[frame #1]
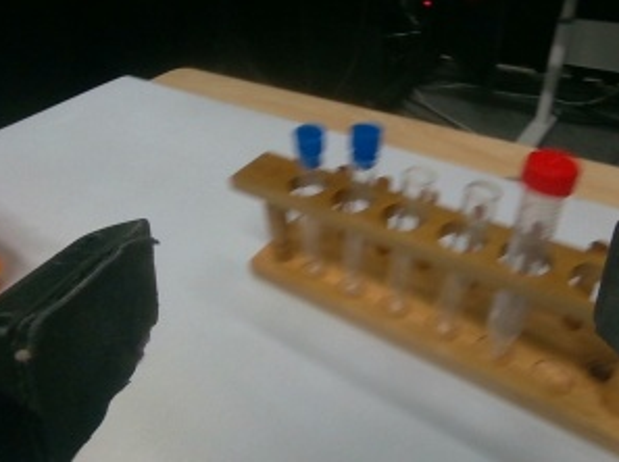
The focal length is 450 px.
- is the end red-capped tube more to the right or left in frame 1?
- right
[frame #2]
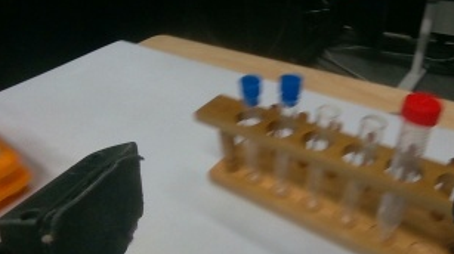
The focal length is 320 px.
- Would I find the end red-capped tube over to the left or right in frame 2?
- right
